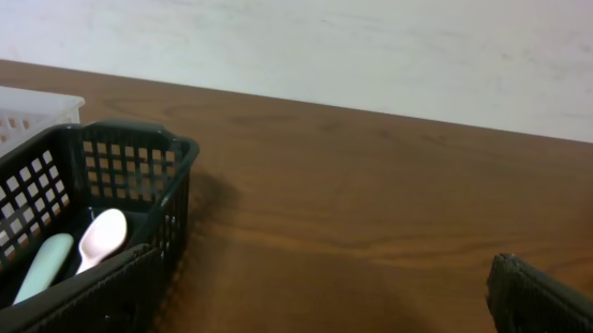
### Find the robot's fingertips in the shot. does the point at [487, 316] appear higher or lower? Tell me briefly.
The point at [487, 316] is lower in the shot.

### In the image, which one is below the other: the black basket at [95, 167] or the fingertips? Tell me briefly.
In the image, the fingertips are below the black basket at [95, 167].

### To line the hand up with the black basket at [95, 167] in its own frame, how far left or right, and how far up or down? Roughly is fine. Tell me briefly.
It's 8 inches left and 3 inches down.

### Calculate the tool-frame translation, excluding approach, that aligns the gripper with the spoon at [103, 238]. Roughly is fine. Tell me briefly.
Move the gripper 7 inches left and 5 inches down.

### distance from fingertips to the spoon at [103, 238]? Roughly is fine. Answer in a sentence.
Measured at the fingertips, my distance to the spoon at [103, 238] is 11 inches.

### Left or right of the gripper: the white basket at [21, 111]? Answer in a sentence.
Aligning the TCP with the white basket at [21, 111] requires a shift to the left.

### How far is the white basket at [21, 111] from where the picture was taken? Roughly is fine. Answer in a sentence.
In camera coordinates, the white basket at [21, 111] has a depth of 13 inches.

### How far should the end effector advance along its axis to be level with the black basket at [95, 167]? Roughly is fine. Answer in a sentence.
In the pointing direction, the distance still to close between the jaws and the black basket at [95, 167] is 8 inches.

